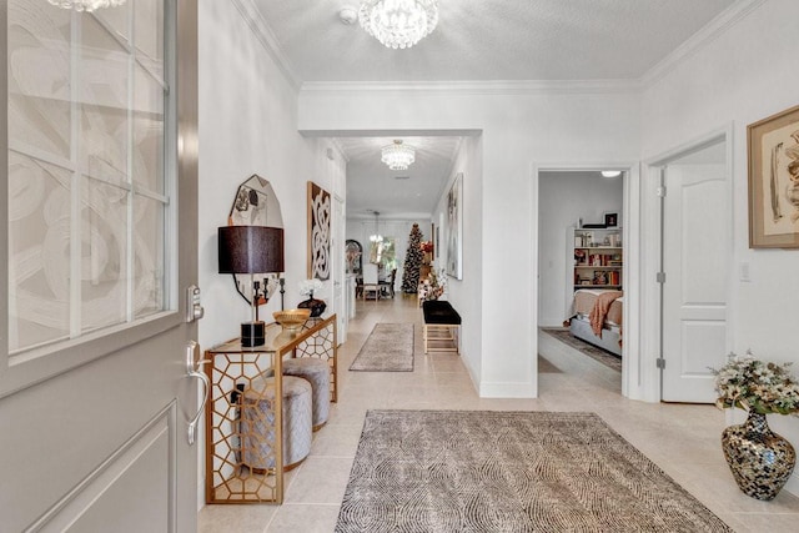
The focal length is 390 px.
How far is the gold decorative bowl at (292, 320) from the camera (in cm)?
239.1
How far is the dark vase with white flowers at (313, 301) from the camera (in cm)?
289.5
